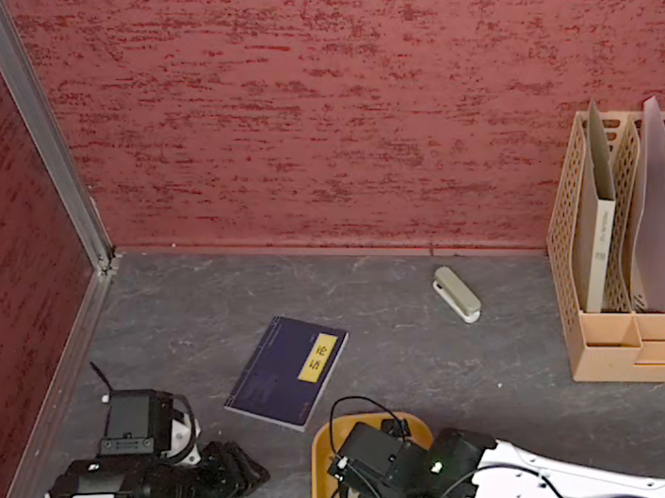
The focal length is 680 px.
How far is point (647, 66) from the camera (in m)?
0.987
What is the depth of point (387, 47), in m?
0.960
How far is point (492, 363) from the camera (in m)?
1.087
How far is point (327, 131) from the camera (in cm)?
107.3
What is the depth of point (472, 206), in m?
1.195
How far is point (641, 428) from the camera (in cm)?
101.3
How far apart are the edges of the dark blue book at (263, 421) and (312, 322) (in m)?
0.185
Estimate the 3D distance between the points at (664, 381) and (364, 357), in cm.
47.0
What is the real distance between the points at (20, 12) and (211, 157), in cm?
32.1
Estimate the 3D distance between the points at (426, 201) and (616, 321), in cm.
37.9
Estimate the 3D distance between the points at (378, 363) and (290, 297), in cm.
20.4
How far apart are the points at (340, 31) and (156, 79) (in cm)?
28.8
